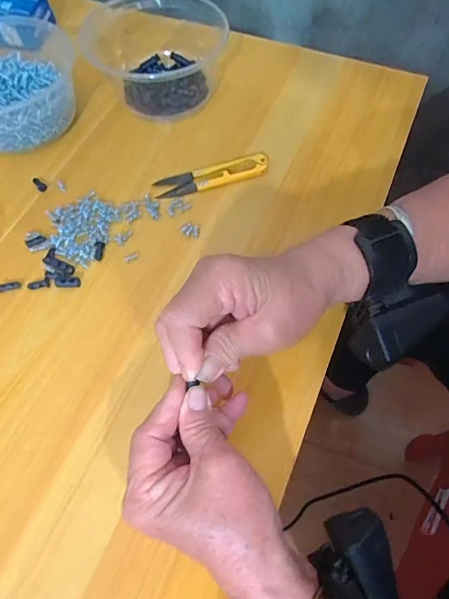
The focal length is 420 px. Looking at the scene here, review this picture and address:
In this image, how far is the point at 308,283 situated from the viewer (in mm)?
237

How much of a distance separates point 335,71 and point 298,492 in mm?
632

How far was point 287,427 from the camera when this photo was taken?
28.1 centimetres

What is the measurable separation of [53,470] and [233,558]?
0.484 feet

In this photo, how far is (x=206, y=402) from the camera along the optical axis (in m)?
0.239

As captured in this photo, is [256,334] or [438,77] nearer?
[256,334]

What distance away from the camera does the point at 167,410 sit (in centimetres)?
23.0

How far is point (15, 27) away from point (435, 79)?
2.206ft

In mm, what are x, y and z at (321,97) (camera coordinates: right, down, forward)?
(109, -209, 484)

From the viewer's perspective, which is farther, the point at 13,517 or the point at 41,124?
the point at 41,124

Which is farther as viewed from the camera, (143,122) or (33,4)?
(33,4)

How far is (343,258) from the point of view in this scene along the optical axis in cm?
25.6

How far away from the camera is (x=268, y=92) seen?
496 millimetres

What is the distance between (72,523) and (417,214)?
301mm

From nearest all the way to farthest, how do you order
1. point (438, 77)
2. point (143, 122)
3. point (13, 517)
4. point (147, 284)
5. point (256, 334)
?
point (256, 334), point (13, 517), point (147, 284), point (143, 122), point (438, 77)

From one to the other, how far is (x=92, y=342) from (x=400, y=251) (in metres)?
0.232

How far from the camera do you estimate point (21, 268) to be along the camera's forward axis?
374mm

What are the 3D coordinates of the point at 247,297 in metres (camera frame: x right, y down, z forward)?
(0.014, 0.002, 0.226)

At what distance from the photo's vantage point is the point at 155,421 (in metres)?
0.226

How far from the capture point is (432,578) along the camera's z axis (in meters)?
0.406

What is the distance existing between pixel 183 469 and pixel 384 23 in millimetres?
867

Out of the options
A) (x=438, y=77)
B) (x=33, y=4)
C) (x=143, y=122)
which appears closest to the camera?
(x=143, y=122)

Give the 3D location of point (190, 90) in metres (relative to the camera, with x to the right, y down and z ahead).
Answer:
(-0.030, -0.209, 0.487)
